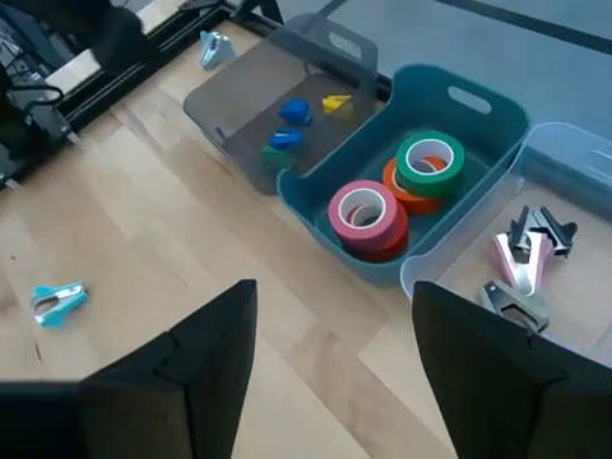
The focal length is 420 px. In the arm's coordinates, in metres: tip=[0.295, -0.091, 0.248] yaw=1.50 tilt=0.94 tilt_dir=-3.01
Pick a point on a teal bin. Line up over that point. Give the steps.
Teal bin: at (494, 109)
Where the gripper would land: (403, 421)
Error right in the picture ≈ 0.116 m
Error up in the picture ≈ 0.248 m
Picture right, in the arm's axes = (cos(yaw), sin(yaw)) = (cos(1.50), sin(1.50)) = (0.071, 0.997)
Picture up, in the arm's axes = (-sin(yaw), cos(yaw)) = (-0.997, 0.071)
Move = error right × picture right + error up × picture up = 0.116 × (0.071, 0.997) + 0.248 × (-0.997, 0.071) = (-0.239, 0.133) m
New position = tip + move = (0.295, -0.091) + (-0.239, 0.133) = (0.056, 0.042) m
Distance to move = √((-0.239)² + 0.133²) = 0.274 m
Already lined up (within 0.02 m)? 0.274 ≥ 0.02, so no
